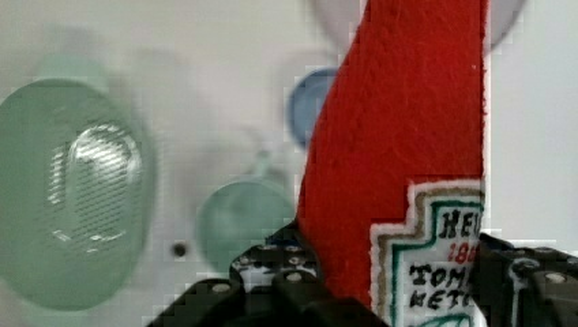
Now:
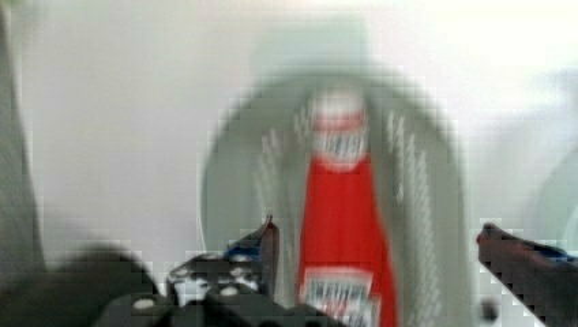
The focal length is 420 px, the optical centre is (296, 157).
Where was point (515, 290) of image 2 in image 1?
on the gripper
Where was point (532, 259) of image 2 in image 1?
on the gripper
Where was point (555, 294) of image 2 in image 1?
on the gripper
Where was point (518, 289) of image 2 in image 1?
on the gripper
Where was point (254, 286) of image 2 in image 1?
on the gripper
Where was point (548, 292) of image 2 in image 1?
on the gripper
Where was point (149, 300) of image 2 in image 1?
on the gripper
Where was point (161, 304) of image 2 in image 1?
on the gripper
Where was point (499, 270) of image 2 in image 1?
on the gripper
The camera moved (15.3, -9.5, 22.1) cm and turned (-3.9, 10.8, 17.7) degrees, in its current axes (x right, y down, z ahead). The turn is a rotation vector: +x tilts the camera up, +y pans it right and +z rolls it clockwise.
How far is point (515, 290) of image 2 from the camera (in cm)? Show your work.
In image 1: it moves with the camera, so can't triangulate
Depth by eye ≈ 14.4 cm
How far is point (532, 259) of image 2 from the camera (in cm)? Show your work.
In image 1: it moves with the camera, so can't triangulate
Depth by eye ≈ 13.5 cm
